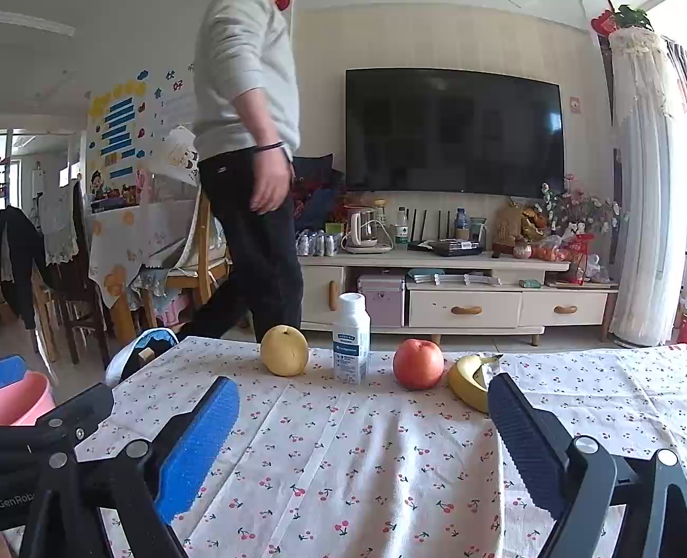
the spot at (448, 334) range from camera: 148 centimetres.
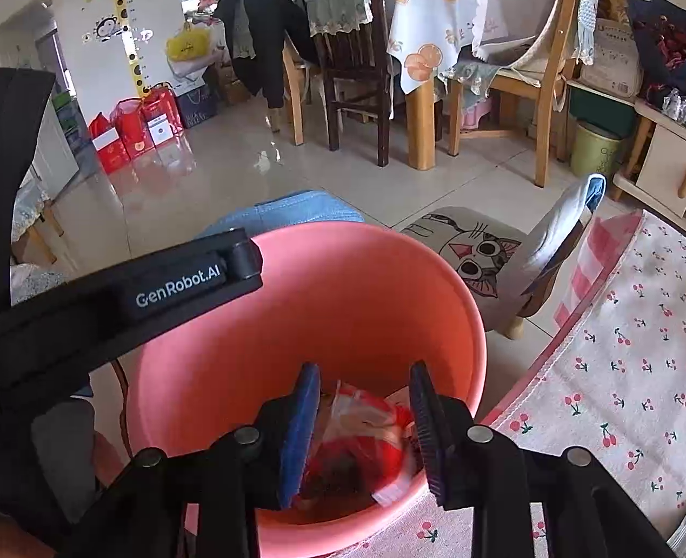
the spot at (165, 158) range from camera: 201 centimetres.
